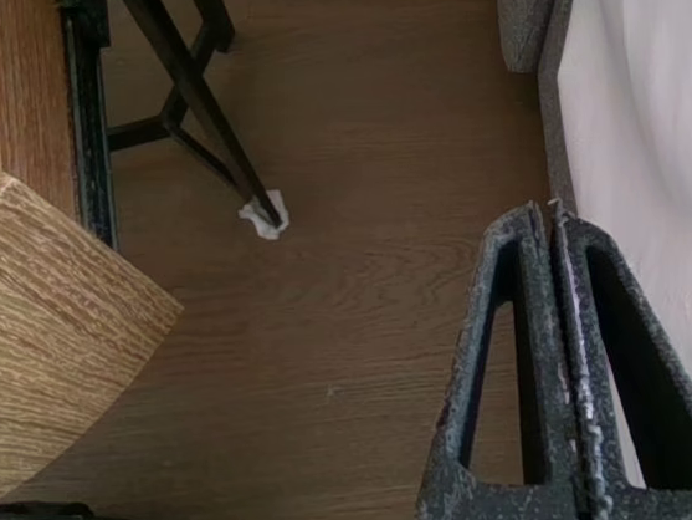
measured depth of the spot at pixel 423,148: 82.4 cm.
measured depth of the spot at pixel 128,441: 79.5 cm.
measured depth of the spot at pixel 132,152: 85.9 cm.
